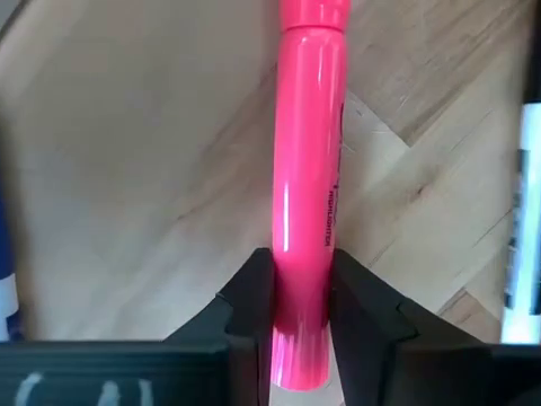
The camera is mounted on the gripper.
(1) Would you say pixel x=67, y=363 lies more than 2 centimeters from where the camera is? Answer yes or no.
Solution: yes
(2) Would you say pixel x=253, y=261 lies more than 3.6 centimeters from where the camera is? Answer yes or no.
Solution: yes
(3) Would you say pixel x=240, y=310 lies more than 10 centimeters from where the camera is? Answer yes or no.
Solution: no
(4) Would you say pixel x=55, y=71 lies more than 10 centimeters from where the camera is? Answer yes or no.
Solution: no
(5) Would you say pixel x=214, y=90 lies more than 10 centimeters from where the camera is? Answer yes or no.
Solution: no
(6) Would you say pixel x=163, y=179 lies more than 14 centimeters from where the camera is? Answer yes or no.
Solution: no
